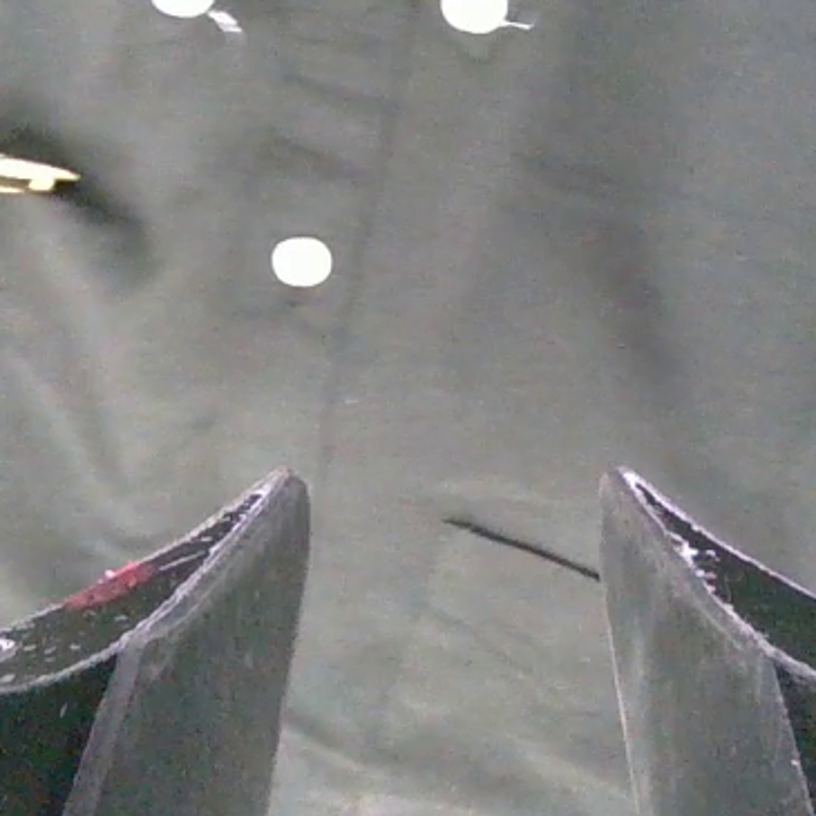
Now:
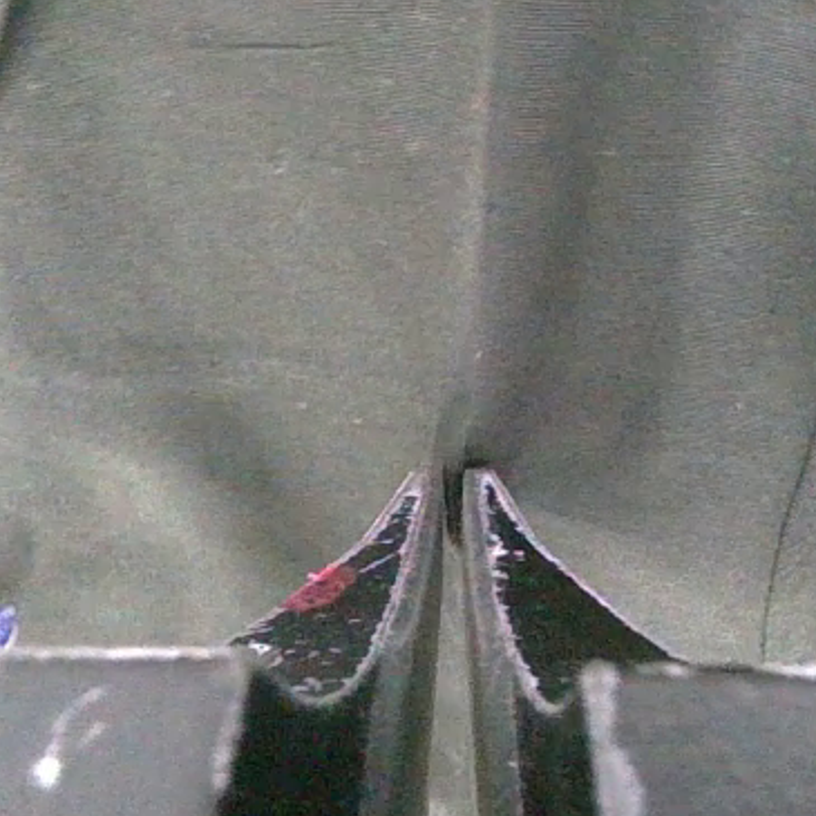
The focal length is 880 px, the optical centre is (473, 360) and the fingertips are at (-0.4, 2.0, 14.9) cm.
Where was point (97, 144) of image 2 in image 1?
[620, 16]
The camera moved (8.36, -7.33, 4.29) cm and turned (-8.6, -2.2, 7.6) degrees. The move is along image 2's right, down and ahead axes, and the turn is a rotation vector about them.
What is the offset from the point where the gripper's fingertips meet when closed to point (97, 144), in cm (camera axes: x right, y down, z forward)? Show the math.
Match in image 1: (620, 16)
Lens distortion: small
Without the rotation = (620, 16) rotated by (8.6, 2.2, -7.6) degrees = (608, -170)
Parallax in x = 608 - 97 = 511 px
Pixels from centre = 608 - 473 = 135 px
Depth = (focal length × move right - pixels from centre × move ahead) / parallax = (880 × 8.36 - 135 × 4.29) / 511 = (7356.8 - 579.15) / 511 = 6777.65 / 511 = 13.3 cm
Right of the camera = (x - centre x) × depth / focal length = (97 - 473) × 13.3 / 880 = -5.7 cm
Down from the camera = (y - centre y) × depth / focal length = (144 - 360) × 13.3 / 880 = -3.3 cm
Offset = (right, down, depth) - fingertips = (-5.7, -3.3, 13.3) - (-0.4, 2.0, 14.9) = (-5.3, -5.3, -1.6) cm
Is that point where the fingertips would close? no
